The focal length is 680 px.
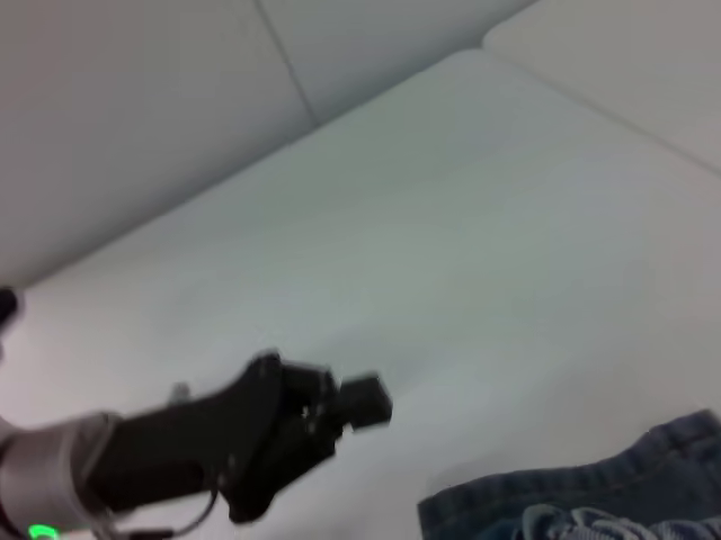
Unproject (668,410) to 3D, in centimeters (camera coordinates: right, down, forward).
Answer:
(16.5, 7.6, 37.9)

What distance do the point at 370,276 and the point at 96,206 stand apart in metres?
0.340

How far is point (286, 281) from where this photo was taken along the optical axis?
57.9 cm

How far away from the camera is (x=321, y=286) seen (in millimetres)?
558

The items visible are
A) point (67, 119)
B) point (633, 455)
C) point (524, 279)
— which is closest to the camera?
point (633, 455)

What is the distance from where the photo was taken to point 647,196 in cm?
49.6

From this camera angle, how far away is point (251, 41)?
0.685m

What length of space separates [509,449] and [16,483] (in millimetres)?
256

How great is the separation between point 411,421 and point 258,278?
0.730 ft

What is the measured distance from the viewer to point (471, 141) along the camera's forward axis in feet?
2.059

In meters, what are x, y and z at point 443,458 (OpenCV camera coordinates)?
(0.045, 0.111, 0.407)

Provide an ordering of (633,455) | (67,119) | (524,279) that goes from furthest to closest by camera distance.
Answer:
(67,119) > (524,279) > (633,455)

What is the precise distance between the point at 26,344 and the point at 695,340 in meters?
0.567

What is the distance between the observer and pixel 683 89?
563mm

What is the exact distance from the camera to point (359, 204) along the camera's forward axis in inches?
24.47

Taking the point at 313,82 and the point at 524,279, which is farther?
the point at 313,82

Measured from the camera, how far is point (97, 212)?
72.1 cm

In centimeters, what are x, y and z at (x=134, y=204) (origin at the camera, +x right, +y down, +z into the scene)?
(-24.9, -7.2, 73.2)

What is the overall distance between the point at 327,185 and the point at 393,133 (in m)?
0.089

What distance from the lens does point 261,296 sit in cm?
57.6

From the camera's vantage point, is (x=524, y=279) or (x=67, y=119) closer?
(x=524, y=279)

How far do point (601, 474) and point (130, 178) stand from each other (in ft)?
1.803

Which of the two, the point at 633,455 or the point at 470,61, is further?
the point at 470,61
